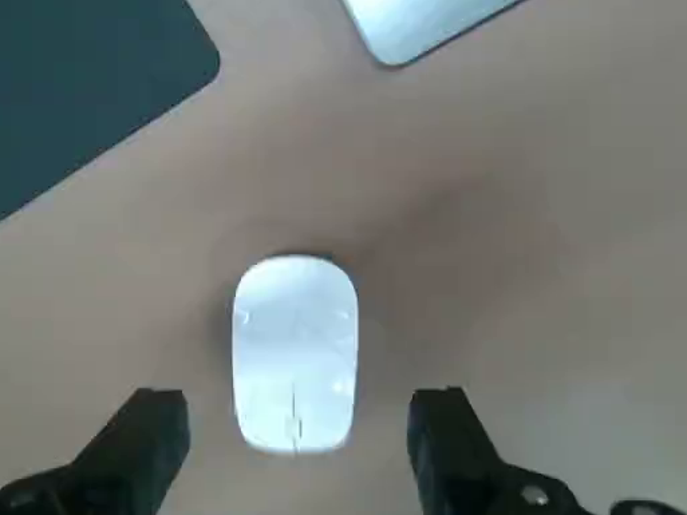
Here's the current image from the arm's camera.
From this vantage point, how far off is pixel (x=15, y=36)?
0.205 meters

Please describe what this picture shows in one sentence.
A white computer mouse lies on a beige-brown surface between two black gripper fingers, with a dark flat object and a silver flat object partly visible at the top.

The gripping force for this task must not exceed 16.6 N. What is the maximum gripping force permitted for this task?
The maximum permitted gripping force is 16.6 N.

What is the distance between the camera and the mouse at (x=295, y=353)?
0.244 meters

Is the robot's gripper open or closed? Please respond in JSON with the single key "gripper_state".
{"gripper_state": "open"}

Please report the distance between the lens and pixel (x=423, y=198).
0.234 meters

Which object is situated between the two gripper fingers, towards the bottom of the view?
The white computer mouse

